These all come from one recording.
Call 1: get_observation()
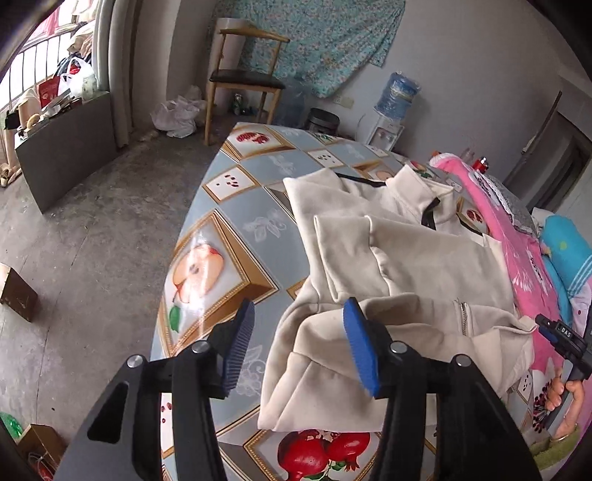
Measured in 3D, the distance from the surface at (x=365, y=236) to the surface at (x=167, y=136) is 139.1 centimetres.
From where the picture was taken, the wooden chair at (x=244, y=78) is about 92.1 centimetres away.
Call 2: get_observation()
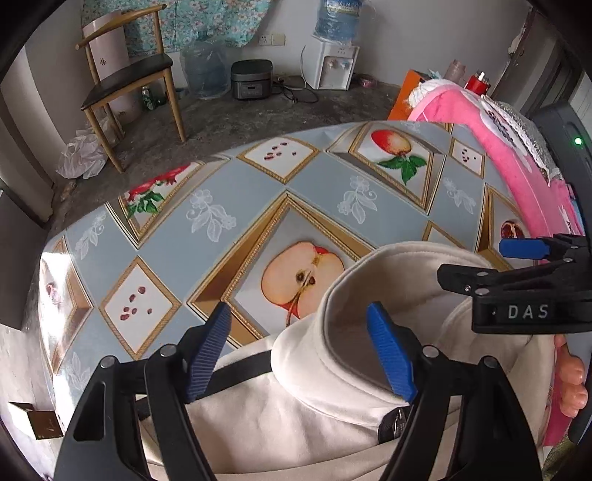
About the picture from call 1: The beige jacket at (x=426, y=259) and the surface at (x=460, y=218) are 25.0 centimetres apart.
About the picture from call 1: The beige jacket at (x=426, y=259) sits 29.4 centimetres from the camera.
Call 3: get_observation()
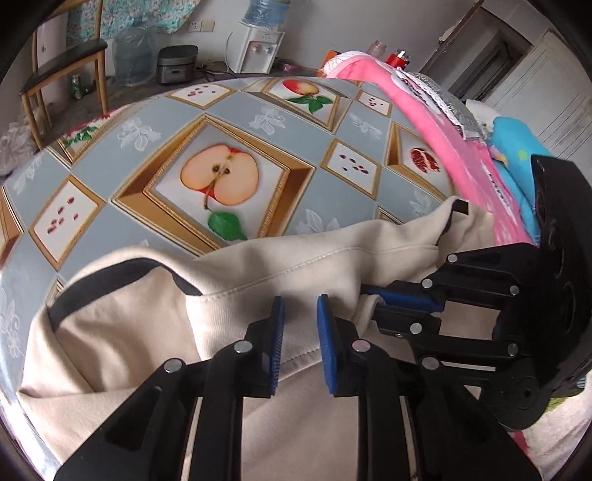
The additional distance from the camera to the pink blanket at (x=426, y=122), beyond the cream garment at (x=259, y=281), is 24.2 centimetres.
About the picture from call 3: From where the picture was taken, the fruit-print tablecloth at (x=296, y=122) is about 23.7 centimetres away.
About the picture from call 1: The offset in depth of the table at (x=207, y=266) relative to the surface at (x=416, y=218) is -14.3 centimetres.
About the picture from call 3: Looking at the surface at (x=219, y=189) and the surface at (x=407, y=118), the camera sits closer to the surface at (x=219, y=189).
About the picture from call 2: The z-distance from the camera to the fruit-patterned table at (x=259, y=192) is 20.6 centimetres.
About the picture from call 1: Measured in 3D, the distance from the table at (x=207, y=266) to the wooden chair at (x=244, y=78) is 116.3 centimetres.
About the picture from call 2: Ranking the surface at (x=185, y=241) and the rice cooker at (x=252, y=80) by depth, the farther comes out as the rice cooker at (x=252, y=80).
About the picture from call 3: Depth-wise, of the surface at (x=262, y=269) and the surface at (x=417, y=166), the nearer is the surface at (x=262, y=269).
